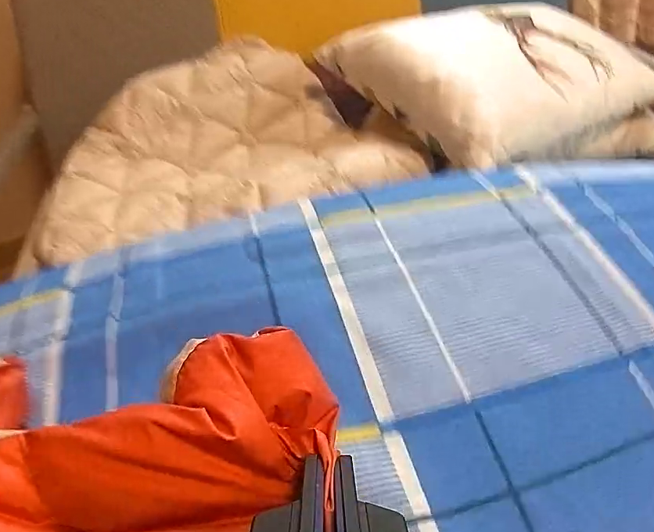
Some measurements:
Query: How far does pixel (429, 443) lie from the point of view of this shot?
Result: 7.8 in.
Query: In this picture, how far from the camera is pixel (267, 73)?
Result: 28.6 in.
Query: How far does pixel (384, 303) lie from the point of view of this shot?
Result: 10.5 in.
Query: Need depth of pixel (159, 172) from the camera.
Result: 25.6 in.
